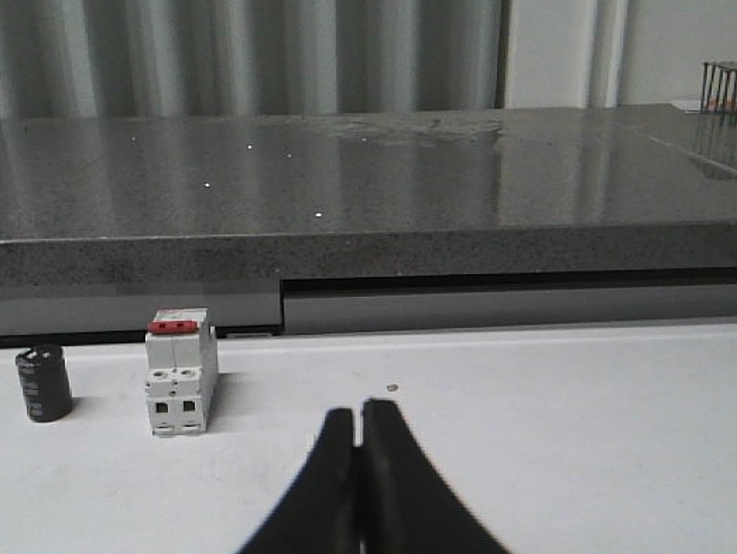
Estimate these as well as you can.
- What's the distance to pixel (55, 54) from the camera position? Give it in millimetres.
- 1044 millimeters
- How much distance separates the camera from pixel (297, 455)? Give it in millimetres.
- 449 millimeters
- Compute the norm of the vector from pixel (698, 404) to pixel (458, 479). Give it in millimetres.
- 197 millimeters
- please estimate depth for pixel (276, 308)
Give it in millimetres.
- 596 millimeters
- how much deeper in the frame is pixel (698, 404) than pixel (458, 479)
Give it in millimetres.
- 75 millimeters
